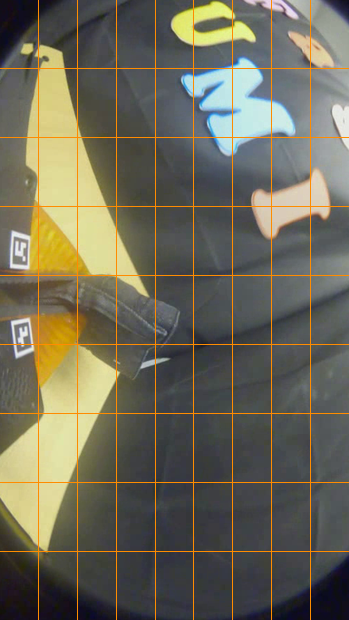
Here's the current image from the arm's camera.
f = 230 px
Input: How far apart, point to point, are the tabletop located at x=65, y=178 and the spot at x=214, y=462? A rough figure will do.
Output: 75 centimeters
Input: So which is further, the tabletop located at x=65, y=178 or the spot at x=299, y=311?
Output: the spot at x=299, y=311
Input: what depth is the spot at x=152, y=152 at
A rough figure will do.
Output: 49 centimeters
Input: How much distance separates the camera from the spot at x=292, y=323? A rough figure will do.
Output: 65 centimeters
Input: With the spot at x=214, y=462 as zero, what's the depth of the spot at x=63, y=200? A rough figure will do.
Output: -6 centimeters
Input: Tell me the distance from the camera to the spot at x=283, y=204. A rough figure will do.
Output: 53 centimeters
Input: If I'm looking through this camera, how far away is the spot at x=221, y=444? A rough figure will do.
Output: 46 centimeters
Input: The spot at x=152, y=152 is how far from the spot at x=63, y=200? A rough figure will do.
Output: 30 centimeters
